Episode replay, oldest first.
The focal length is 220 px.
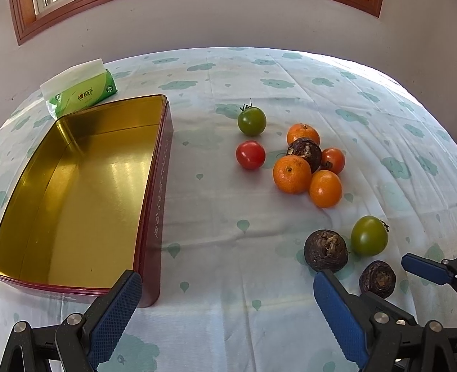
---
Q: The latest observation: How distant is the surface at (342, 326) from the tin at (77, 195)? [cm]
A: 27.2 cm.
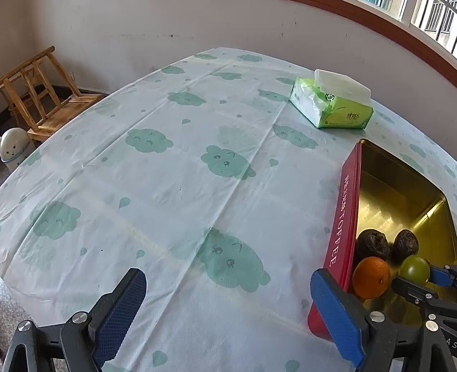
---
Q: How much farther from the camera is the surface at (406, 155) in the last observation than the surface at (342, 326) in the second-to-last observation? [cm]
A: 28.3 cm.
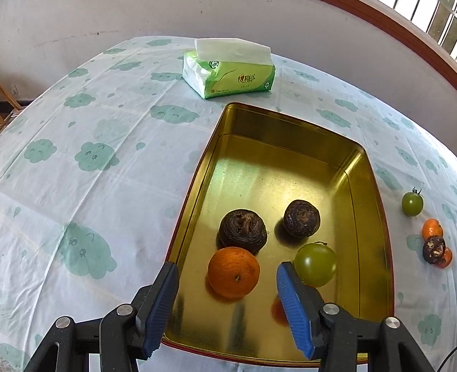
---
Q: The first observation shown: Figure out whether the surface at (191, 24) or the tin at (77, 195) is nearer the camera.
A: The tin at (77, 195).
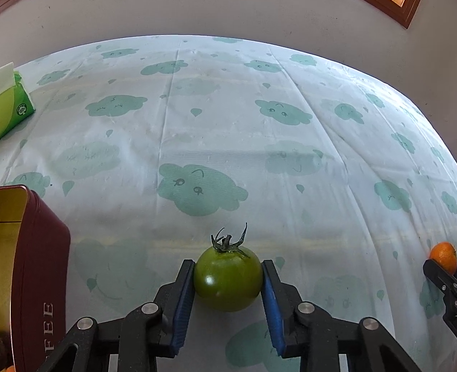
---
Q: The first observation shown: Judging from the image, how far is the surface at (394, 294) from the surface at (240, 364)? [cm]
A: 15.7 cm.
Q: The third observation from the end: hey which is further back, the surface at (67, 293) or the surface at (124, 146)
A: The surface at (124, 146).
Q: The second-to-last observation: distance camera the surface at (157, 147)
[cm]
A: 24.7 cm.
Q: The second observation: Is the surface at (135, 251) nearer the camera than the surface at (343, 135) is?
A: Yep.
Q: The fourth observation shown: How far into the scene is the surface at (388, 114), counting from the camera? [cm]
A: 33.2 cm.
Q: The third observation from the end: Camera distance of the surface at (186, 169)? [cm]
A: 23.9 cm.
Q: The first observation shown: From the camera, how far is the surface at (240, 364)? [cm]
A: 12.2 cm.
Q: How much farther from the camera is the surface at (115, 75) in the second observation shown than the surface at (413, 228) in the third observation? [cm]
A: 96.5 cm.
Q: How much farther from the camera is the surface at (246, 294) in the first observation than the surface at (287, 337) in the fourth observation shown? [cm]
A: 9.9 cm.
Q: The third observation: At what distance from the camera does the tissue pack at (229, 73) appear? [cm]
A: 30.7 cm.
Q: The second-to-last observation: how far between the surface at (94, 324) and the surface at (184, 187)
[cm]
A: 16.2 cm.
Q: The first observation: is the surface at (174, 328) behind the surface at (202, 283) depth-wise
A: Nope.
